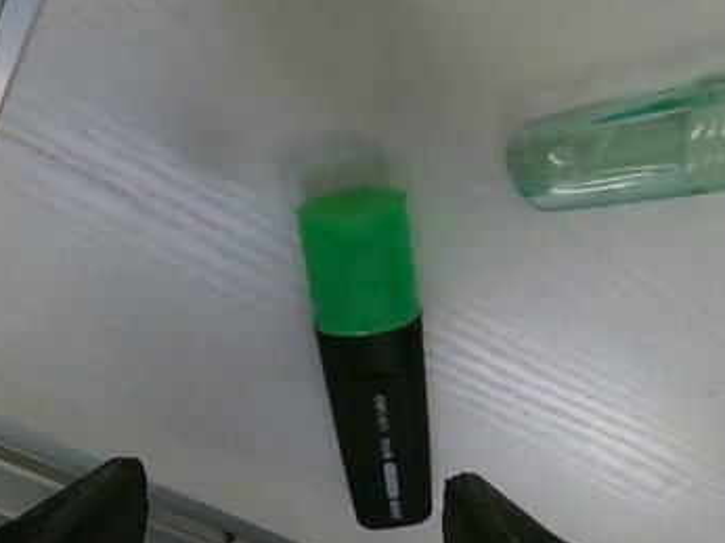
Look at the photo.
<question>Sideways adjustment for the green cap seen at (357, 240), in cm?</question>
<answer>right: 1.4</answer>
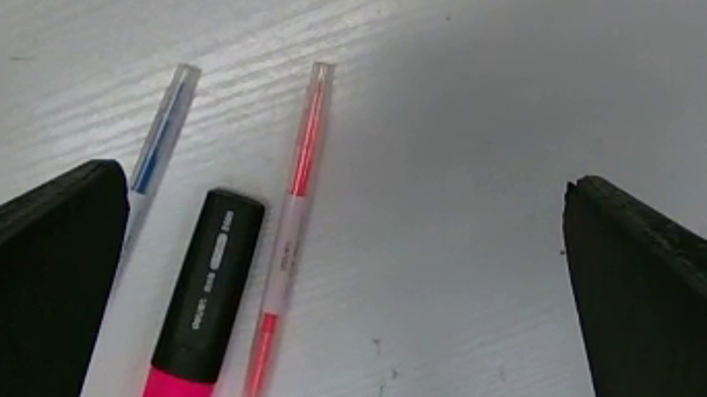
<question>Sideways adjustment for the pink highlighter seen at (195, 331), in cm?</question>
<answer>left: 6.3</answer>
